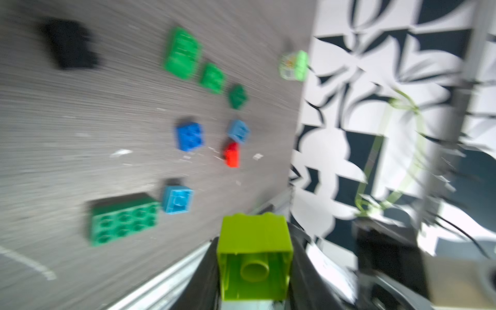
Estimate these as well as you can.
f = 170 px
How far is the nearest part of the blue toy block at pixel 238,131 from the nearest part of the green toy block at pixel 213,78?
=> Around 5.7 cm
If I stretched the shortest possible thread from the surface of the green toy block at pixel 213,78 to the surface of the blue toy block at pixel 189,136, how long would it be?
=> Around 5.2 cm
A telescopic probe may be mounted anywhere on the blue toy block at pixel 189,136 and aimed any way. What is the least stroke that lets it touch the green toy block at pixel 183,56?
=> Around 5.7 cm
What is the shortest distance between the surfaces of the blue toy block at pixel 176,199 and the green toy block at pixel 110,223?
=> Around 1.6 cm
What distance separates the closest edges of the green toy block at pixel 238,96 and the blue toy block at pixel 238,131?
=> Around 1.9 cm
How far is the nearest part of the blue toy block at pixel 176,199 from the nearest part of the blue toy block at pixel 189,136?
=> Around 5.0 cm
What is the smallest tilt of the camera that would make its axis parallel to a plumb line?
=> Around 58 deg
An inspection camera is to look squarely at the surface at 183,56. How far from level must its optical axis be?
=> Around 85 deg
